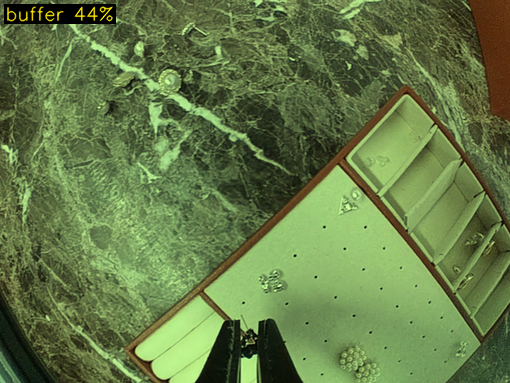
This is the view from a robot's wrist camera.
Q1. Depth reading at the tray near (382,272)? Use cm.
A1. 11.7 cm

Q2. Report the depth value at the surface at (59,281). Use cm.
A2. 15.3 cm

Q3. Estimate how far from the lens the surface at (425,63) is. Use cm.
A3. 14.5 cm

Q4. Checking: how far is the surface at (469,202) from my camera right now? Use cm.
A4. 13.1 cm

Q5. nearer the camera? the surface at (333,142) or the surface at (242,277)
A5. the surface at (242,277)

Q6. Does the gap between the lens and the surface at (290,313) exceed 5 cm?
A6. yep

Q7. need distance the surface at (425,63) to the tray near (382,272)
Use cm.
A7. 14.1 cm

